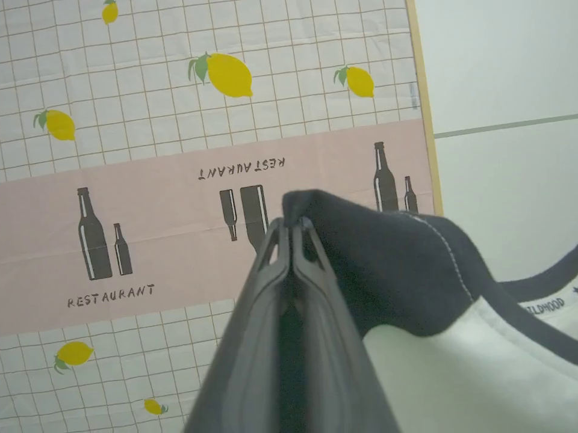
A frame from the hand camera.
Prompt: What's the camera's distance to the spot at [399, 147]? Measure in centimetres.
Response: 61.1 cm.

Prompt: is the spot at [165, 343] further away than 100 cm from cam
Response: No.

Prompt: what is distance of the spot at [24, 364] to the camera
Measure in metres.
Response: 0.564 m.

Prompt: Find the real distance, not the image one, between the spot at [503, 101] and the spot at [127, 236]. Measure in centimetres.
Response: 101.2 cm.

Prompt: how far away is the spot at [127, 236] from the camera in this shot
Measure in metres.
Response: 0.566 m.

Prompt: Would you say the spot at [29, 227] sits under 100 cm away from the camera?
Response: Yes.

